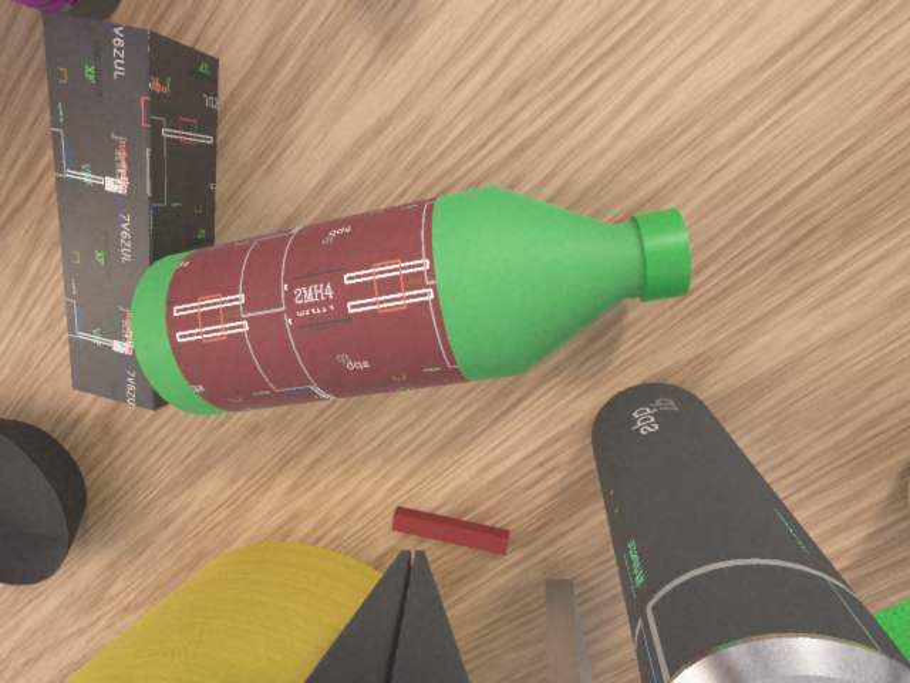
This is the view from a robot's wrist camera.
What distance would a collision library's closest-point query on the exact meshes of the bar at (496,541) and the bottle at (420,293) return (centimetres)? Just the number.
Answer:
8.3
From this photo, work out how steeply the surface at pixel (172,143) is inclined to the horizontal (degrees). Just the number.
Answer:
90
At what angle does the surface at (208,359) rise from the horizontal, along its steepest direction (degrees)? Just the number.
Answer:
5
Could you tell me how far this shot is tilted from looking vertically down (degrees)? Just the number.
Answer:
20
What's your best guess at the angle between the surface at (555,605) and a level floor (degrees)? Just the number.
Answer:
90
